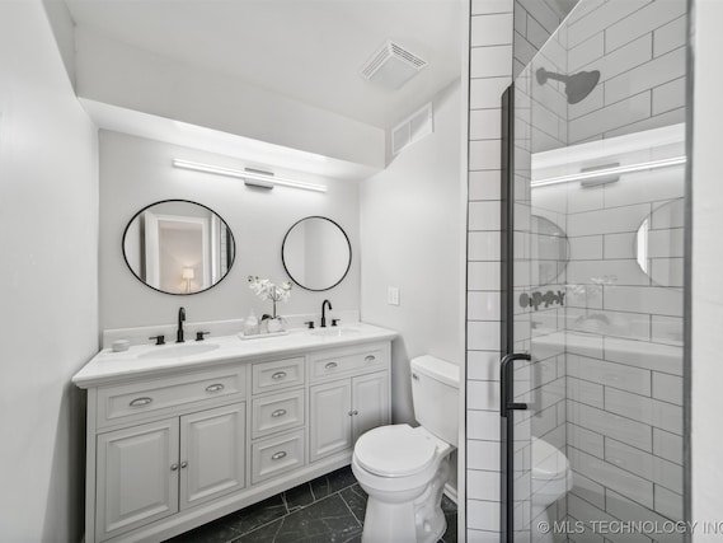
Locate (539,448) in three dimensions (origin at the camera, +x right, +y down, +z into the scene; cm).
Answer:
(53, 53, 90)

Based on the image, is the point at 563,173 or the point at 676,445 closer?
the point at 676,445

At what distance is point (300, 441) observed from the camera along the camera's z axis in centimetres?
177

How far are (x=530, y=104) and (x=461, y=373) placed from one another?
91cm

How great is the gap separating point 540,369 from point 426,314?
100cm

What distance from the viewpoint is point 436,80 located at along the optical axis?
175cm

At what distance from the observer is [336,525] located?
5.02 ft

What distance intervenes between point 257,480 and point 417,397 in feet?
3.18

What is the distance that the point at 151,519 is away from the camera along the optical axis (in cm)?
139

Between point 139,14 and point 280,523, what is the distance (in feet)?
8.17

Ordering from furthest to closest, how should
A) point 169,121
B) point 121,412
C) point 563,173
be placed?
point 169,121 → point 121,412 → point 563,173

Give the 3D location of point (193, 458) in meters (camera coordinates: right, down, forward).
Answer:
(-0.82, 0.91, 1.49)

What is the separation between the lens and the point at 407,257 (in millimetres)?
2067

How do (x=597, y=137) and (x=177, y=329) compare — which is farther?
(x=177, y=329)

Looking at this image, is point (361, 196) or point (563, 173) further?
point (361, 196)

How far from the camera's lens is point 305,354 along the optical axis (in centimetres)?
181

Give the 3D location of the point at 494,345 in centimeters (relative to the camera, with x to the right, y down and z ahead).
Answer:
(46, 26, 105)

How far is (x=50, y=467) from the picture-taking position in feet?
3.45

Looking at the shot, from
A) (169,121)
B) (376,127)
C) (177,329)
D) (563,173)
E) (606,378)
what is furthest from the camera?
(376,127)

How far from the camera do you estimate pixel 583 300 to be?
721mm

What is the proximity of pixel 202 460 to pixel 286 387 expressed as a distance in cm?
51

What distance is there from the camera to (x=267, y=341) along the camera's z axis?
75.2 inches

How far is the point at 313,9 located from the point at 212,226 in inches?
53.6
